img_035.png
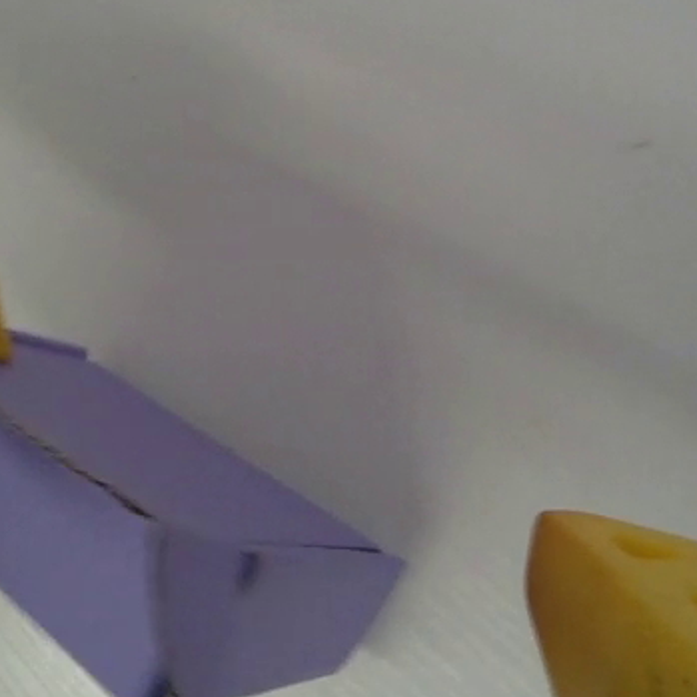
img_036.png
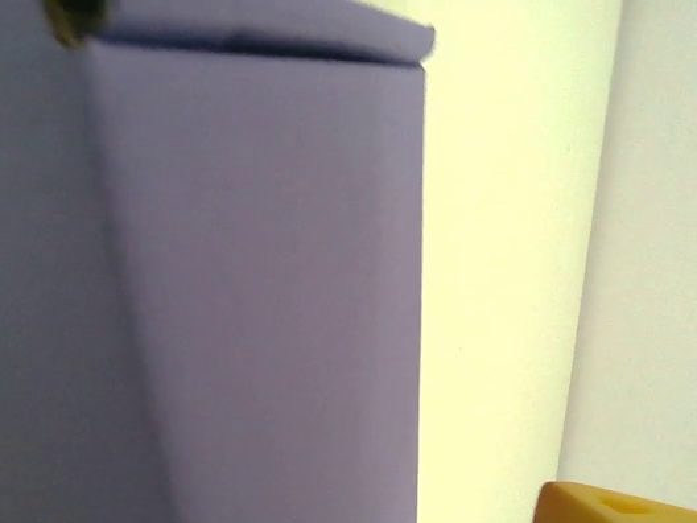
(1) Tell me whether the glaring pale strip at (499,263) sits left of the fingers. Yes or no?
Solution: no
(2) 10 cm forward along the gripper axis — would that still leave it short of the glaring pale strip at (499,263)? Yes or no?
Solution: yes
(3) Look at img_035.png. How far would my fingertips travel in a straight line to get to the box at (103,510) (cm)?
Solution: 7.4 cm
